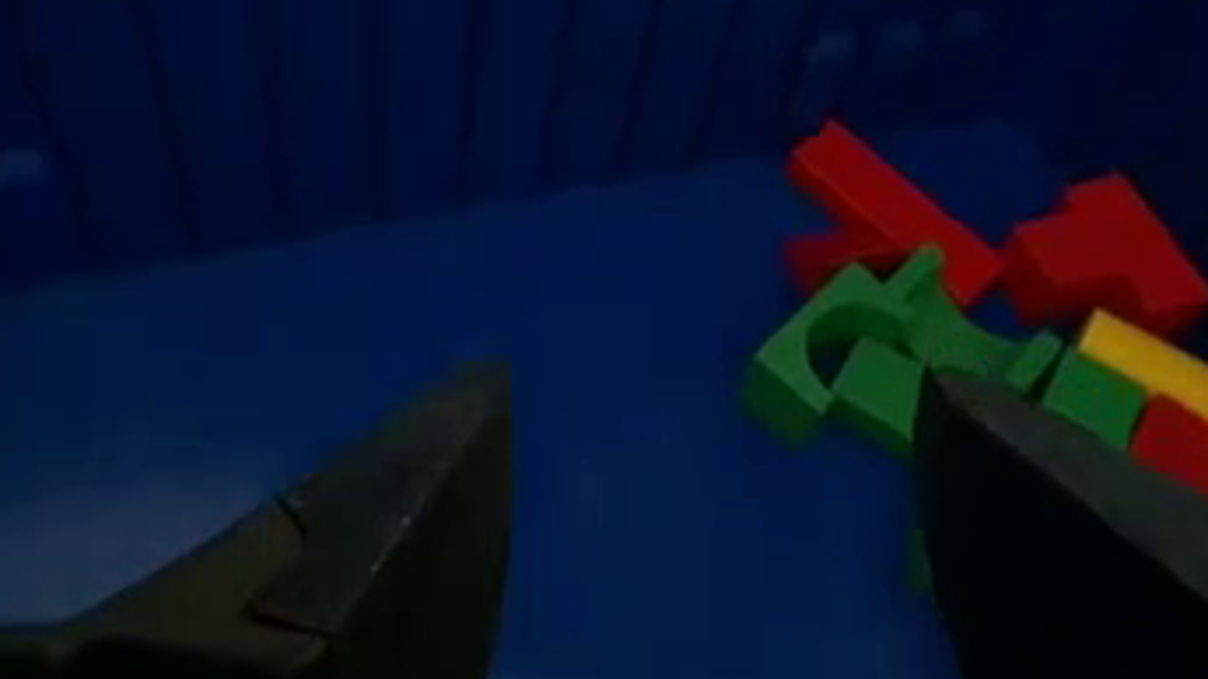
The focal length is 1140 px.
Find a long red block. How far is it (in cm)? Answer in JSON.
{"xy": [842, 173], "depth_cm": 45.1}
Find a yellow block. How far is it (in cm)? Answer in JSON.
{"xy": [1122, 344], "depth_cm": 40.3}
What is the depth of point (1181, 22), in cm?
42.0
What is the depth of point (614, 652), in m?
0.340
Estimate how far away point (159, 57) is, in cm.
32.7
